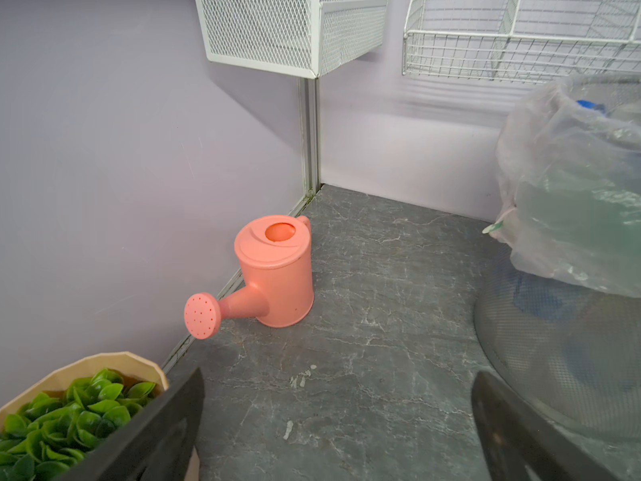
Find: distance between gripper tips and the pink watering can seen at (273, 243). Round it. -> 26 cm
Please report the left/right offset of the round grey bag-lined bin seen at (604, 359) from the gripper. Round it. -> right 24 cm
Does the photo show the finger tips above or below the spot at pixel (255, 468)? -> above
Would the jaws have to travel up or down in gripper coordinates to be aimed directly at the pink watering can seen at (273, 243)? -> down
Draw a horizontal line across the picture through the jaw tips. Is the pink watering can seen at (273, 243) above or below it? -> above
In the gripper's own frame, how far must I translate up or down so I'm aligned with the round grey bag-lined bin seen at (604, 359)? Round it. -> down 11 cm
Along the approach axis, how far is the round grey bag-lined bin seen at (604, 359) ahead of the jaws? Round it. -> 10 cm
